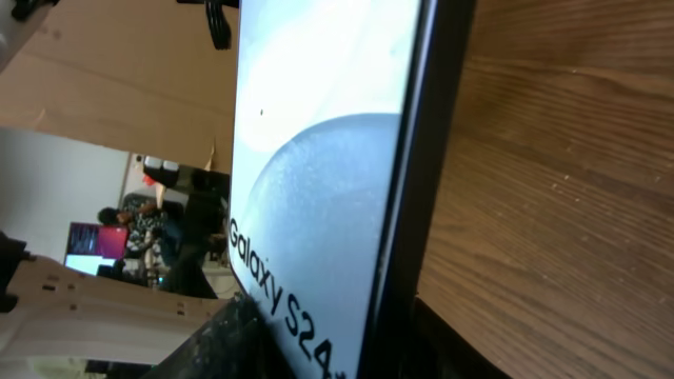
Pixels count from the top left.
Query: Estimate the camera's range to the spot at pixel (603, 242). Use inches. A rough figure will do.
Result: Maybe 9 inches.
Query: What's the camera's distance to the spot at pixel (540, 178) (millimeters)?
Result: It's roughly 284 millimeters from the lens.
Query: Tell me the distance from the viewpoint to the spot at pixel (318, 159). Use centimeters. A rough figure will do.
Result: I'd estimate 7 centimeters.
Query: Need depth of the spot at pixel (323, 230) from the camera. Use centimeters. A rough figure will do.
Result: The depth is 6 centimeters.
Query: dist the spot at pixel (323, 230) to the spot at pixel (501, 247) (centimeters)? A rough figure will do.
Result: roughly 29 centimeters
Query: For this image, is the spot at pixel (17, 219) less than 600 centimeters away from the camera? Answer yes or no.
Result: Yes.
